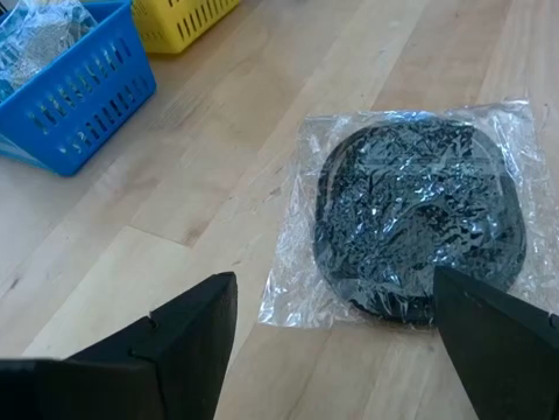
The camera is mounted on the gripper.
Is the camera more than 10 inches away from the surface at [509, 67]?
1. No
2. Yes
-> 1. No
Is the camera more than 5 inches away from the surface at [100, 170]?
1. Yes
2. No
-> 1. Yes
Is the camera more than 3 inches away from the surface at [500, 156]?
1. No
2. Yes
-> 2. Yes
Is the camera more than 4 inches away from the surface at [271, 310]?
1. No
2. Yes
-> 2. Yes
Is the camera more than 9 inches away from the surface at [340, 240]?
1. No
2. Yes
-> 1. No
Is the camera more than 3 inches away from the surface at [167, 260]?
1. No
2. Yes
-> 2. Yes
